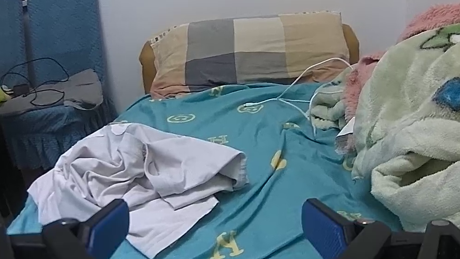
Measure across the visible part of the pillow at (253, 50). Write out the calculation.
Physical size ~ 70.7 cm
Endpoints: (154, 62), (345, 40)
Size in the image = sqrt((345 - 154)**2 + (62 - 40)**2) = 192 px
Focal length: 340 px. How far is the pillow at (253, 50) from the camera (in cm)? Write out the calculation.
Distance from the camera = focal length * physical size / size in the image = 340 * 70.7 / 192 = 125.2 cm
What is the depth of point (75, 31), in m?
1.392
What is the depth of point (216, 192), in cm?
52.1
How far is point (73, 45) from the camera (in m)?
1.401
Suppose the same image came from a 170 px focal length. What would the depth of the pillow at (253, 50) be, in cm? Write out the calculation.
Distance from the camera = focal length * physical size / size in the image = 170 * 70.7 / 192 = 62.6 cm
